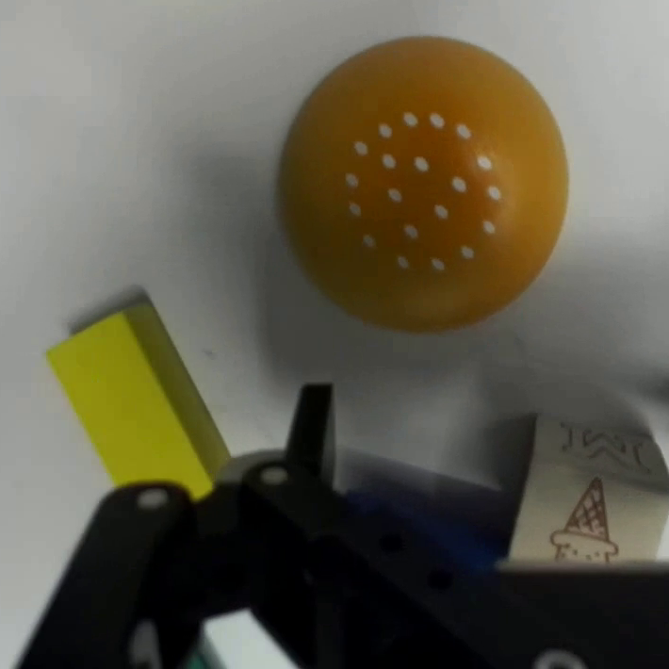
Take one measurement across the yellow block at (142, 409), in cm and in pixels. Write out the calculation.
Physical span ≈ 3.1 cm
Edge pixels: (89, 437), (193, 383)
Span in the image = √((193 - 89)² + (437 - 383)²) = 117 px
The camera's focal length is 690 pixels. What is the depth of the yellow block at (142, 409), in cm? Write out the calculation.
Depth = focal length × physical span / span in the image = 690 × 3.1 / 117 = 18.3 cm
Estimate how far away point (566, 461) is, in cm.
14.6
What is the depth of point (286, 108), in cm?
17.3
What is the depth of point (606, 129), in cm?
15.6
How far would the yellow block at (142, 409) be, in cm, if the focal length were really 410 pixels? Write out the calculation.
Depth = focal length × physical span / span in the image = 410 × 3.1 / 117 = 10.9 cm
